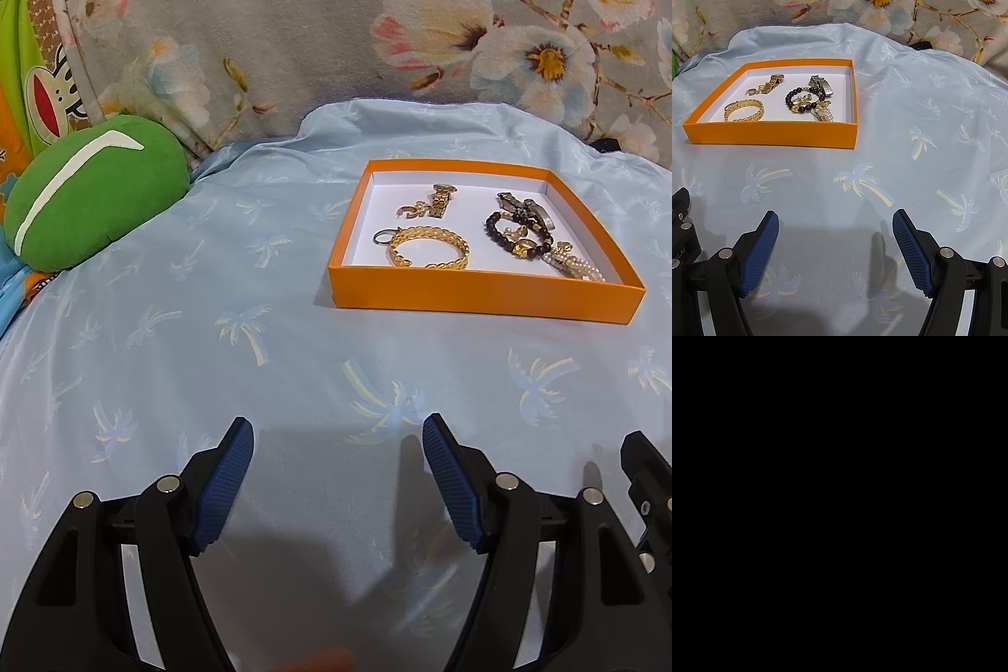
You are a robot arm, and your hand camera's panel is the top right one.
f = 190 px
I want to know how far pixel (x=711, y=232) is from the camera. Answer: About 12.6 cm
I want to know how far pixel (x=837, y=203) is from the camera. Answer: About 15.5 cm
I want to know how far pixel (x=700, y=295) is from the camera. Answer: About 9.0 cm
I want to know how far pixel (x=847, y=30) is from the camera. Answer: About 37.7 cm
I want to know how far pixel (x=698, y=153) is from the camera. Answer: About 18.4 cm
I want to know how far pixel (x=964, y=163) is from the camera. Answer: About 19.2 cm
